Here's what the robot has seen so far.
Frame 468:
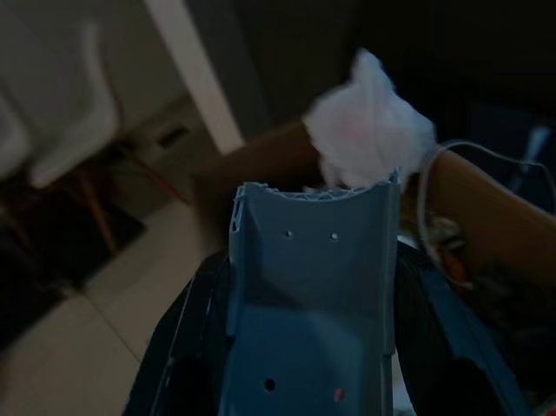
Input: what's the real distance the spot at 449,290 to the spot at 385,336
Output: About 2.4 centimetres
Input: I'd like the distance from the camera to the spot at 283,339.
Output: About 9.9 centimetres
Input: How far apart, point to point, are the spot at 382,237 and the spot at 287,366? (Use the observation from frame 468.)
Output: About 4.4 centimetres
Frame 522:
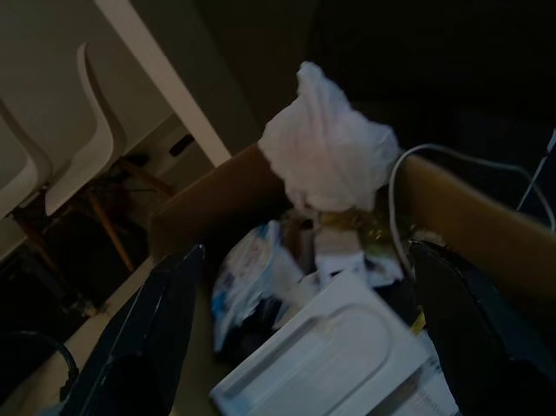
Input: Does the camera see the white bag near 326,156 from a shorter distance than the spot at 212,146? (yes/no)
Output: Yes
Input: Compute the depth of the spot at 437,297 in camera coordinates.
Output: About 9.1 centimetres
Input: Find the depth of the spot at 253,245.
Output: About 42.4 centimetres
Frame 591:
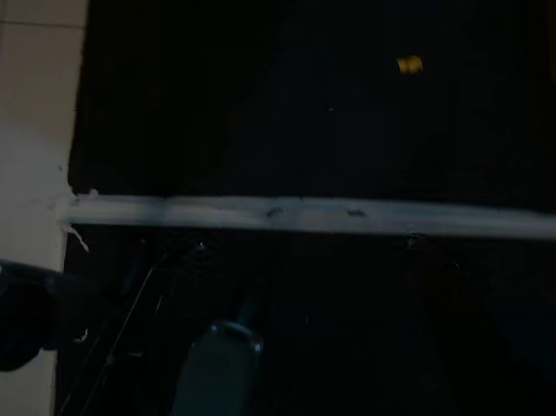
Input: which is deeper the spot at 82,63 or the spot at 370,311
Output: The spot at 82,63
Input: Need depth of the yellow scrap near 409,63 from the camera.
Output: About 66.1 centimetres
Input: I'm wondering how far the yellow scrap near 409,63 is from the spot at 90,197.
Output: About 65.1 centimetres
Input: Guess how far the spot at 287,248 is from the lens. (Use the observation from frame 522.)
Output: About 39.2 centimetres
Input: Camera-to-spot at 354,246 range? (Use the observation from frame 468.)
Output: About 9.6 centimetres
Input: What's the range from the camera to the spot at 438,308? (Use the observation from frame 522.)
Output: About 9.0 centimetres
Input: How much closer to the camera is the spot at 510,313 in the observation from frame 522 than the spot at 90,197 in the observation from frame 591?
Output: 58.6 centimetres
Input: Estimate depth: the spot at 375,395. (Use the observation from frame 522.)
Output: About 24.8 centimetres
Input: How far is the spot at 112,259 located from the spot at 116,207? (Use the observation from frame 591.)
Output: About 9.8 centimetres
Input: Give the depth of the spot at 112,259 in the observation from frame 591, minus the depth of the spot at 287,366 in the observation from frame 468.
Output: 54.9 centimetres
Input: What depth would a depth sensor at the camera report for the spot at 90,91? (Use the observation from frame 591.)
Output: About 69.4 centimetres
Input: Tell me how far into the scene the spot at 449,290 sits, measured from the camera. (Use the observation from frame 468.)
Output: About 7.8 centimetres
